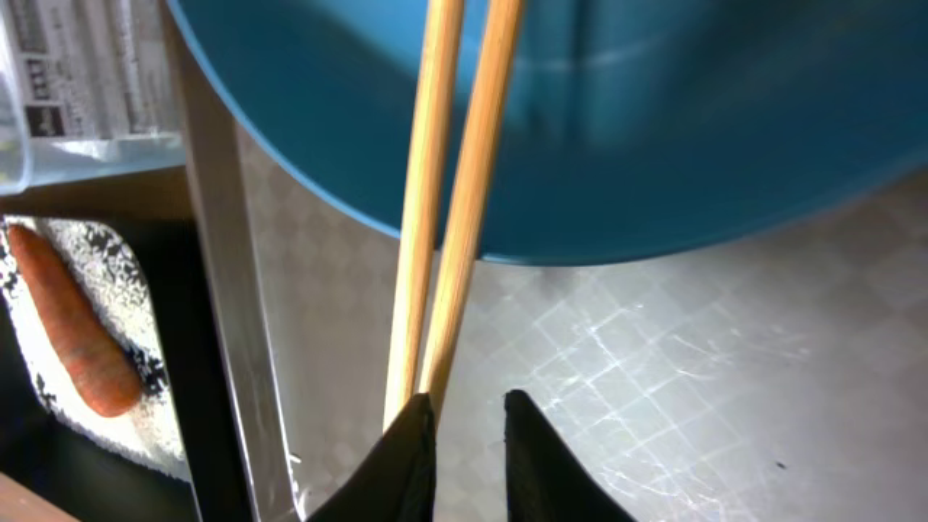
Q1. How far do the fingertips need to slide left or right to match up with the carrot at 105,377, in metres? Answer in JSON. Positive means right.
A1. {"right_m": -0.200}

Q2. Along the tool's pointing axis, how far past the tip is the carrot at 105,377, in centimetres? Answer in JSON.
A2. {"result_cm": 13.8}

